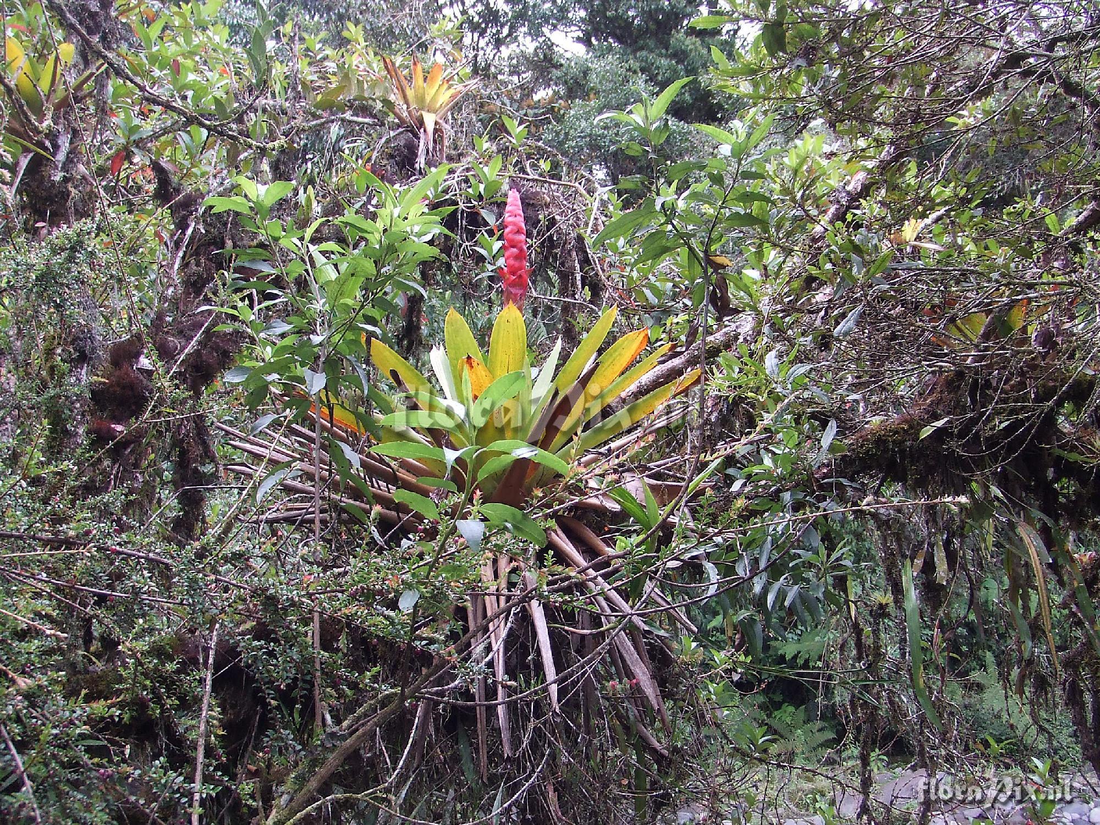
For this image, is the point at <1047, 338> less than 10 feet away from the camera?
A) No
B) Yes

B)

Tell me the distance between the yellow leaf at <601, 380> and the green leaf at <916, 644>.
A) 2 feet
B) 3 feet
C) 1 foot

B)

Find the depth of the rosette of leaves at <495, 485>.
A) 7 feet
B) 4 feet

A)

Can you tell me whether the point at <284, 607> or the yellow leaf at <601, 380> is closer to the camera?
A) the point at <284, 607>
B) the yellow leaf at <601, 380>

A)

